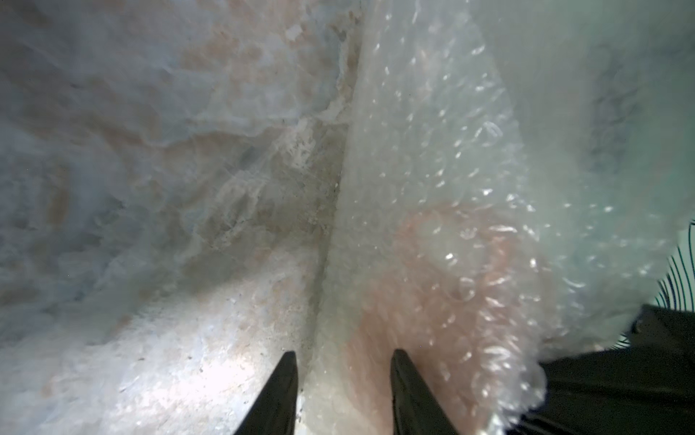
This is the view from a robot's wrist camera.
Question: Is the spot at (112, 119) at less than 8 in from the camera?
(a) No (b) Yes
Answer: b

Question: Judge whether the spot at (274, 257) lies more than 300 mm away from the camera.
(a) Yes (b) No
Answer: b

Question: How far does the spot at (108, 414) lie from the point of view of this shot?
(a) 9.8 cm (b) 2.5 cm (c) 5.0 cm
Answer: a

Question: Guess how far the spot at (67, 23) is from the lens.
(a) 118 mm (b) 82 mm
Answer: b

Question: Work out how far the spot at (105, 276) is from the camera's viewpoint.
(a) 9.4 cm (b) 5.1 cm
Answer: a

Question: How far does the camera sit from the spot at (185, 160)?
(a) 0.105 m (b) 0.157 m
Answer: a

